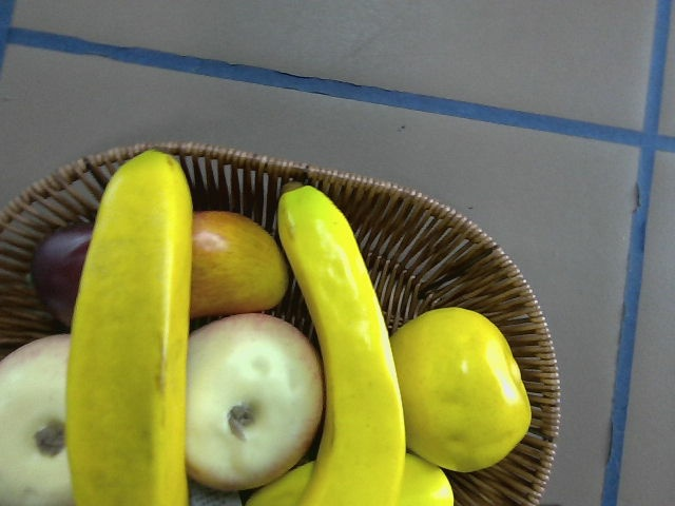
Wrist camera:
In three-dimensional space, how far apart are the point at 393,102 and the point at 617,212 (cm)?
15.7 cm
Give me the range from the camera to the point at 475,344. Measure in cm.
22.4 cm
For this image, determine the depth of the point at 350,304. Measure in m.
0.208 m
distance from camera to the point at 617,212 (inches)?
12.1 in
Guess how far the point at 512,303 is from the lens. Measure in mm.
260 mm
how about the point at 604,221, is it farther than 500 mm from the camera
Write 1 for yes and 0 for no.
0
